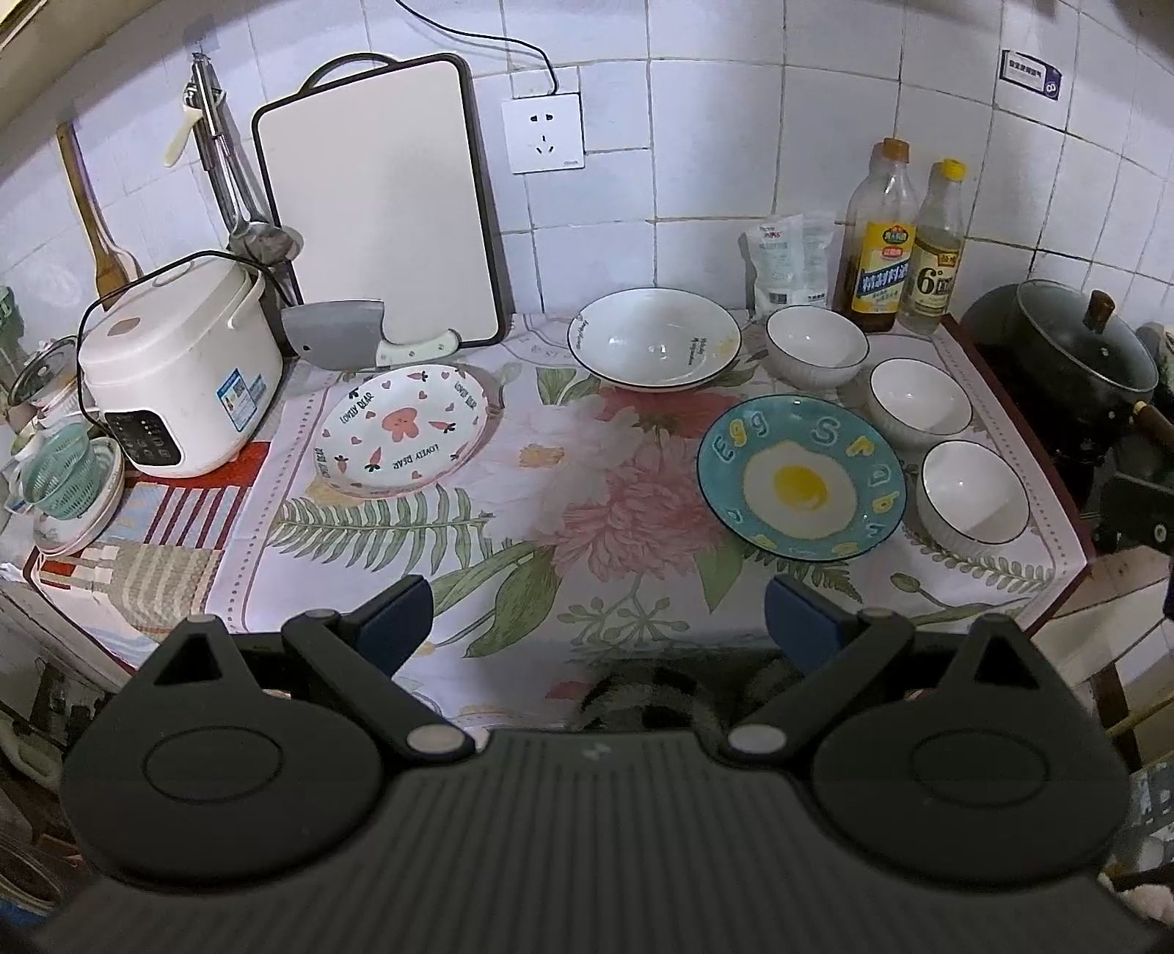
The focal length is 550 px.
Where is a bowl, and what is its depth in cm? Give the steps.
Pixel: (646, 339)
Opposite edges: (568, 336), (740, 343)
Size in pixels = √((740 - 568)² + (343 - 336)²) = 172 px
Physical size ≈ 20.3 cm
Distance from the camera = focal length · physical size / size in pixels = 550 · 20.3 / 172 = 64.9 cm
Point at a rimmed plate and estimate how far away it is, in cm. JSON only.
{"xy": [792, 472], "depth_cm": 50.8}
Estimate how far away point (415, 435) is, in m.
0.587
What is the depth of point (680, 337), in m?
0.670
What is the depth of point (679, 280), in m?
0.696
